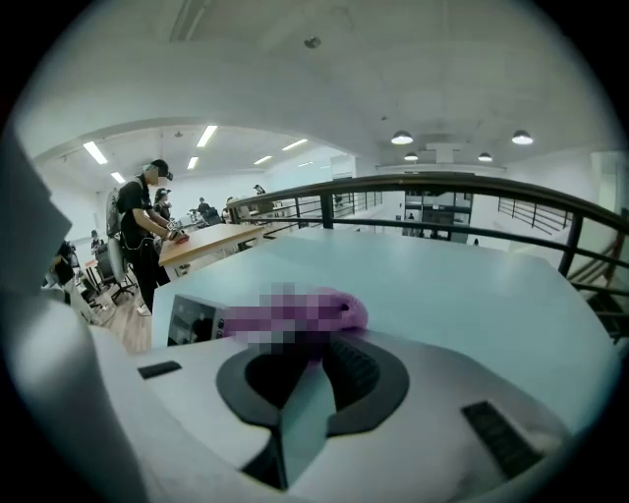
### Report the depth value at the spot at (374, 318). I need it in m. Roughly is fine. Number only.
0.23

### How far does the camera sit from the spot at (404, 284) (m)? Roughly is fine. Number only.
0.31

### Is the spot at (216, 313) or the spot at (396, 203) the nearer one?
spot at (216, 313)

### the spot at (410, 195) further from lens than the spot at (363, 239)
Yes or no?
Yes.

